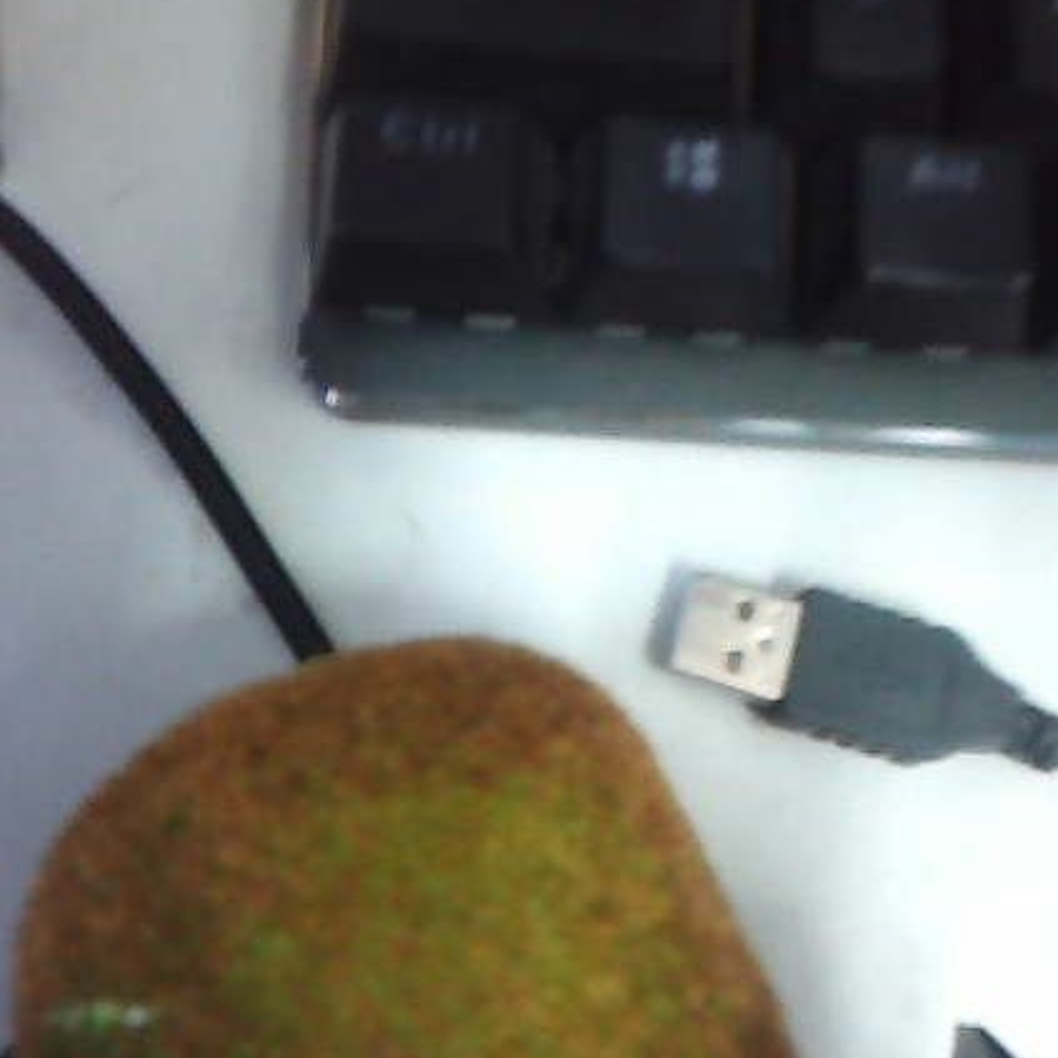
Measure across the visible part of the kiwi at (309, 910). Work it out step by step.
True size ~ 5.1 cm
Endpoints: (26, 910), (729, 910)
Size in pixels = 729 - 26 = 703 px
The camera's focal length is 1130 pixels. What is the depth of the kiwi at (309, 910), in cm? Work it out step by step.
Distance = focal length * true size / size in pixels = 1130 * 5.1 / 703 = 8.2 cm
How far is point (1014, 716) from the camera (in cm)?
12.6
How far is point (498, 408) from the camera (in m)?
0.12
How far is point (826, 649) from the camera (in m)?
0.12
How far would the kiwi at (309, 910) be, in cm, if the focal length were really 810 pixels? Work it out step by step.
Distance = focal length * true size / size in pixels = 810 * 5.1 / 703 = 5.9 cm
